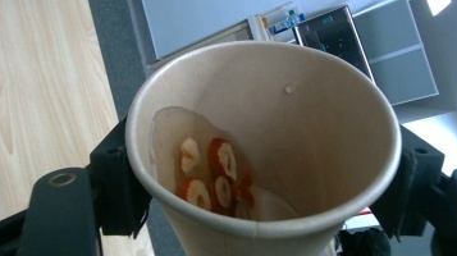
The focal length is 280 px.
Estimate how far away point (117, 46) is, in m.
1.489
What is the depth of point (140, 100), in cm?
8.0
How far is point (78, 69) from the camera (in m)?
0.459
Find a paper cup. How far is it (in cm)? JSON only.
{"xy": [304, 115], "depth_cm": 11.3}
